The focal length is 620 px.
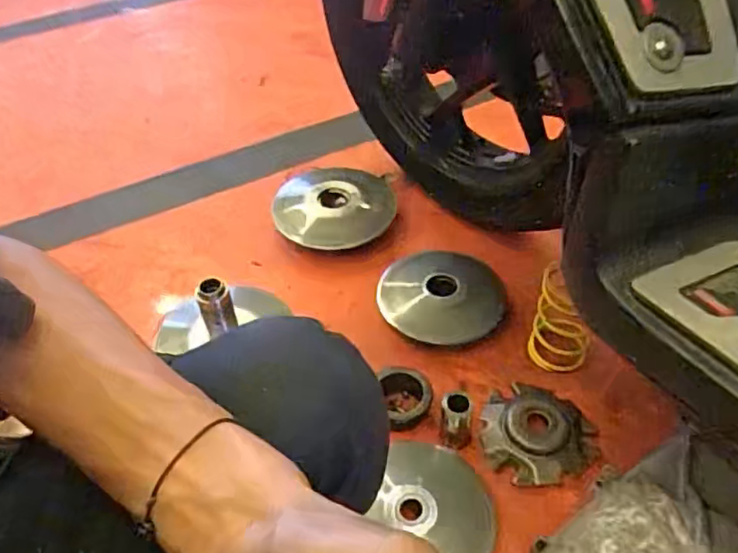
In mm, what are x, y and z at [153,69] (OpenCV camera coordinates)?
(-558, -536, 1574)

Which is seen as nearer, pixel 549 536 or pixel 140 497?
pixel 140 497

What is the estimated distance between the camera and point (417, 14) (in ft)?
2.520

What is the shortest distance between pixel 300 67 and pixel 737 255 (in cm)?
114.1

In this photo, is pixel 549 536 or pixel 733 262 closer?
pixel 733 262

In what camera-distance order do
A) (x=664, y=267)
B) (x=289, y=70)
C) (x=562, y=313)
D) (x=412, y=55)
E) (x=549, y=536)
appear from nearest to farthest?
1. (x=664, y=267)
2. (x=549, y=536)
3. (x=562, y=313)
4. (x=412, y=55)
5. (x=289, y=70)

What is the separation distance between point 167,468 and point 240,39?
1377 millimetres

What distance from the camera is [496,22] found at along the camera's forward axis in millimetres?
718

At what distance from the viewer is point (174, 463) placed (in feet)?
0.775

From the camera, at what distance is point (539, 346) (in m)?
0.741

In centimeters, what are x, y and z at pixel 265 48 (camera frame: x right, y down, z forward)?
(-23.8, -52.5, 140.9)

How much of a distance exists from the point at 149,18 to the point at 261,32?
385 mm

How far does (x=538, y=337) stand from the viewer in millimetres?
741

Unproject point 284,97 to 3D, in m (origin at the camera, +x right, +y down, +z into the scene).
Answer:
(-0.190, -0.402, 1.376)

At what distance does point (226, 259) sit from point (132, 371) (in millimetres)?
656

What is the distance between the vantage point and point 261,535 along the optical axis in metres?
0.206

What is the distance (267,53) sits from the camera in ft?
4.558

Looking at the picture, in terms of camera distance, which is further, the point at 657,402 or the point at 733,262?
the point at 657,402

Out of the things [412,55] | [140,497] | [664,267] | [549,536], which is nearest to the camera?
[140,497]

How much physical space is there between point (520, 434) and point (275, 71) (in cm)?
101.5

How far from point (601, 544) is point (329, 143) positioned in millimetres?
734

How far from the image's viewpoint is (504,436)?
65.9cm

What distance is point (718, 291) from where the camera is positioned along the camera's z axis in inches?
13.81
